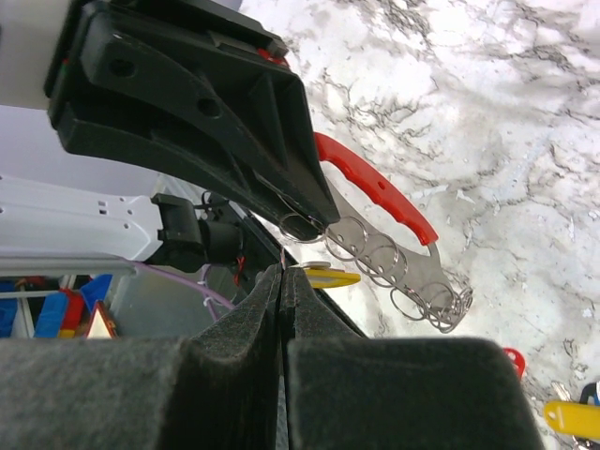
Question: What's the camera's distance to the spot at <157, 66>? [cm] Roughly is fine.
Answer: 13 cm

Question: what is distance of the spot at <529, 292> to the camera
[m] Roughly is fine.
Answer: 0.30 m

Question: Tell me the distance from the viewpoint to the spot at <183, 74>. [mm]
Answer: 133 mm

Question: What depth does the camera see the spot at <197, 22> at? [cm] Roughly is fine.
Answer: 16 cm

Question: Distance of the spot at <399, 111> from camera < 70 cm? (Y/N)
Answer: Y

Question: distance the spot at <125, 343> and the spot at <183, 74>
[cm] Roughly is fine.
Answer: 12 cm

